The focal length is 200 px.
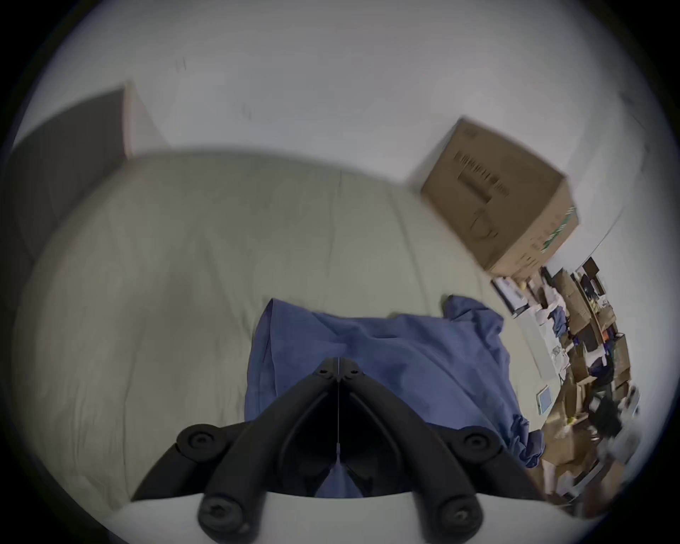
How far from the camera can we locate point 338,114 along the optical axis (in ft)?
2.144

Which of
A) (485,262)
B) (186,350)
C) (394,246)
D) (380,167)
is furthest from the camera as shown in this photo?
(380,167)

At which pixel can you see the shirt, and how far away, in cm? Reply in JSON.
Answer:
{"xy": [405, 352], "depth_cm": 27.7}

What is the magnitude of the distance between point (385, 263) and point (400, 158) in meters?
0.713

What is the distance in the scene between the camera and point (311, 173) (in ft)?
2.104

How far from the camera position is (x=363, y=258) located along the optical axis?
41.9cm

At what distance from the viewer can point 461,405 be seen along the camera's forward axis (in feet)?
0.844

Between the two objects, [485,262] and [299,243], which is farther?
[485,262]

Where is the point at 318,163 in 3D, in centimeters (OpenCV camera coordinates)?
(-8.9, -44.7, 74.0)

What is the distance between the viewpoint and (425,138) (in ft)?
2.555

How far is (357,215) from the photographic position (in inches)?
21.01

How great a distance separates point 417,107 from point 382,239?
708 millimetres

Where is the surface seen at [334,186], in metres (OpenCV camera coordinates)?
(-0.020, -0.279, 0.614)

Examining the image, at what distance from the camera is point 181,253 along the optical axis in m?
0.273

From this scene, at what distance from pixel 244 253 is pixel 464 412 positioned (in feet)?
1.564

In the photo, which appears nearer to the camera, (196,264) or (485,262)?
(196,264)

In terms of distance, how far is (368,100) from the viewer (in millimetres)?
617

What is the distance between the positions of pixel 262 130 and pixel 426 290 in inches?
32.49
